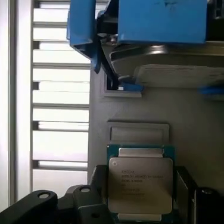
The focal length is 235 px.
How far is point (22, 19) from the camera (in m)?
0.233
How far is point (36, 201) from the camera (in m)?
0.091
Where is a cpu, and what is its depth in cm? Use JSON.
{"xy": [140, 182], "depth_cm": 14.2}
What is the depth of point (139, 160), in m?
0.144
